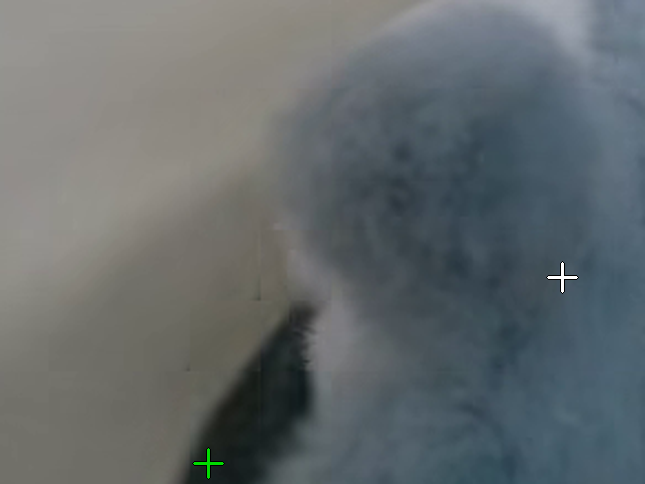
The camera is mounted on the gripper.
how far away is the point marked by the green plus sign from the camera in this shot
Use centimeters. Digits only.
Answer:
7.0
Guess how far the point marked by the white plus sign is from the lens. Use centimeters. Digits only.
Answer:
6.0
